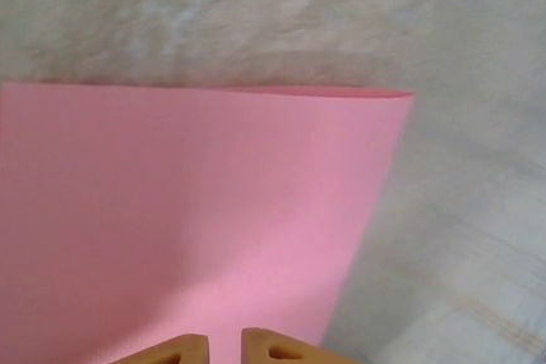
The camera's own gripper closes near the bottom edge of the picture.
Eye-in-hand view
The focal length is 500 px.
What offset, measured in the gripper's frame, separates the fingertips from the paper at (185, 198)? No need to be exact.
Answer:
1 cm to the left, then 3 cm up, then 1 cm forward
